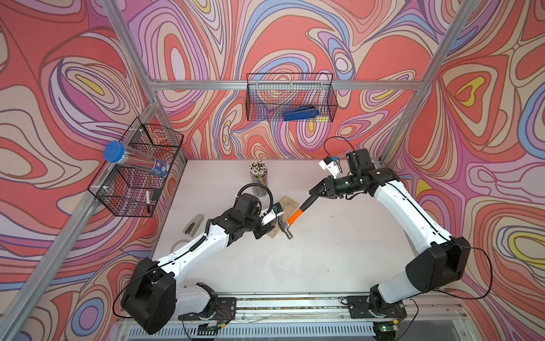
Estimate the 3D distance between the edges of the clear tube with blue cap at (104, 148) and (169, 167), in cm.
20.0
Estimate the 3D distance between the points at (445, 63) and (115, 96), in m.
1.250
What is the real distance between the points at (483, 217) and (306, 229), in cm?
61.3
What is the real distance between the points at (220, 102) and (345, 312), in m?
1.015
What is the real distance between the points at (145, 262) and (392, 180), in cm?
61.6
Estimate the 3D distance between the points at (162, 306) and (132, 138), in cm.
62.1
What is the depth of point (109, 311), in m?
0.698
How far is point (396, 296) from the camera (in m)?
0.591
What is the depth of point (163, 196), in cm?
105.0
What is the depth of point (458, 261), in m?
0.433
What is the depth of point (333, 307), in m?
0.764
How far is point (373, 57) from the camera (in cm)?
85.0
